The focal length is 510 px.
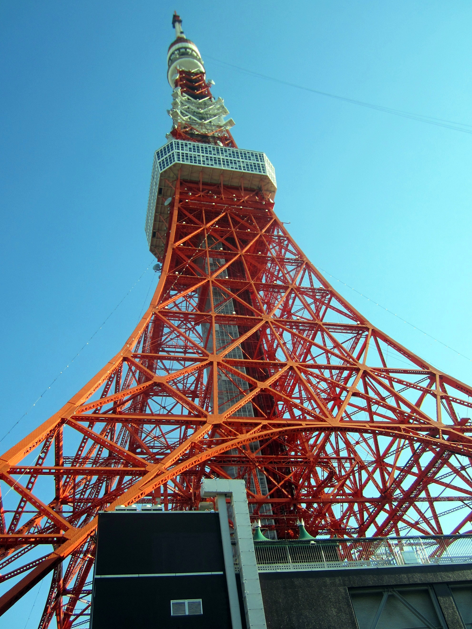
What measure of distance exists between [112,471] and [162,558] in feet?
10.7

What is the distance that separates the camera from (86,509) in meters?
15.3

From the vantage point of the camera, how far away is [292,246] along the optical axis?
29071mm

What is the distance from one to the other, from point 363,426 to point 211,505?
641 centimetres

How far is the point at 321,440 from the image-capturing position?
20397 mm

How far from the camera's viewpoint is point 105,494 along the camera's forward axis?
19.4 metres

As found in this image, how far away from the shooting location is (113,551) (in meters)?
11.1

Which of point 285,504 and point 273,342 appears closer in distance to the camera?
point 285,504

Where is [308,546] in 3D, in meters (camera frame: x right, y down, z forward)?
(1.80, 5.79, 12.86)

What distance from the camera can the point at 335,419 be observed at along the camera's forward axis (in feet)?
56.3

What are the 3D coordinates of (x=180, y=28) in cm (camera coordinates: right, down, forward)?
(-571, -2933, 5221)

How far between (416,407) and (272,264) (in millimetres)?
12570

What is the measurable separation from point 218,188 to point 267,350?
11269 mm

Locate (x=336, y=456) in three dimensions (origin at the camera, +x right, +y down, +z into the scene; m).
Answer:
(4.40, 6.21, 22.56)

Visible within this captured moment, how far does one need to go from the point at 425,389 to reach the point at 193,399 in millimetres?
11114

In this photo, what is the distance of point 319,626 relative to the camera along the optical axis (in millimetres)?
11284

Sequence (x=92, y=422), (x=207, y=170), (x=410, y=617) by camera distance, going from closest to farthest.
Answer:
(x=410, y=617), (x=92, y=422), (x=207, y=170)

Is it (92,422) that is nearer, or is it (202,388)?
(92,422)

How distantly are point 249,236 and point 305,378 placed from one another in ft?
42.5

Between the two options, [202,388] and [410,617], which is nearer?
[410,617]

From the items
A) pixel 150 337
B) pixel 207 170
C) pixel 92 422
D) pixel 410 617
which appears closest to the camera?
pixel 410 617

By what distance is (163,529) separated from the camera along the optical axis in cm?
1169

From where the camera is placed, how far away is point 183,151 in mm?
31485
